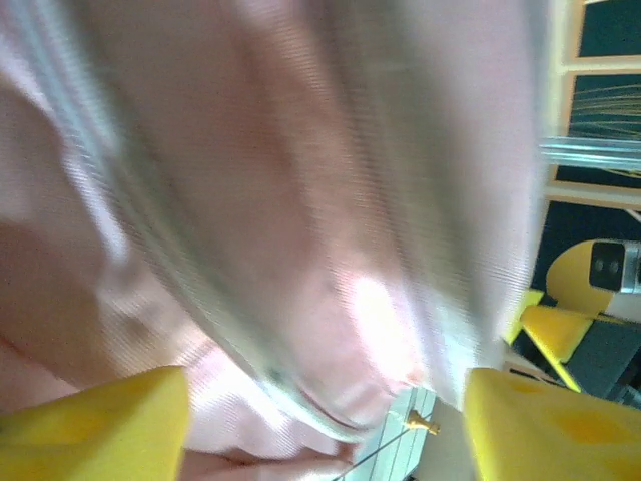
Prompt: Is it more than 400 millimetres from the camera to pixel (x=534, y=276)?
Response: Yep.

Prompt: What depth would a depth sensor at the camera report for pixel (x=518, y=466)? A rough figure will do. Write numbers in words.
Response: Seventy-one millimetres.

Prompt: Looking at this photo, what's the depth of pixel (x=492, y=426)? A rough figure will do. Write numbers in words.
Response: Eighty-one millimetres.

